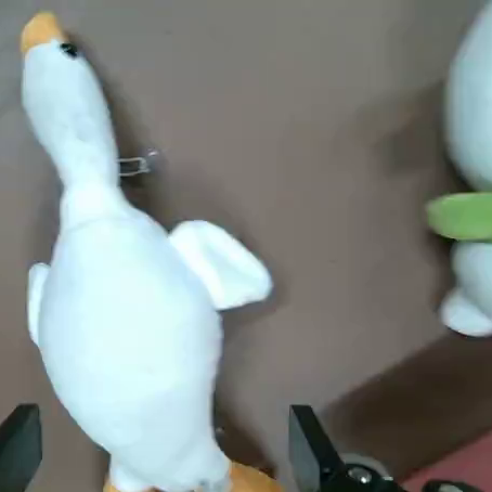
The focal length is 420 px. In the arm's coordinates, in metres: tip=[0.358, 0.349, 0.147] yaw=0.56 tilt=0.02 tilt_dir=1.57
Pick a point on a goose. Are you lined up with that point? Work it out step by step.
Goose: at (126, 348)
Where the gripper would land: (174, 352)
Offset right in the picture ≈ -0.024 m
Offset up in the picture ≈ 0.005 m
Picture right, in the arm's axes = (cos(yaw), sin(yaw)) = (cos(0.56), sin(0.56)) = (0.847, 0.531)
Picture up, in the arm's axes = (-sin(yaw), cos(yaw)) = (-0.531, 0.847)
Move = offset right * picture right + offset up * picture up = -0.024 * (0.847, 0.531) + 0.005 * (-0.531, 0.847) = (-0.023, -0.009) m
Goal = tip + move = (0.358, 0.349) + (-0.023, -0.009) = (0.335, 0.340) m
Length of the move = sqrt((-0.023)^2 + (-0.009)^2) = 0.025 m
Lined up (within 0.02 m)? 0.025 >= 0.02, so no
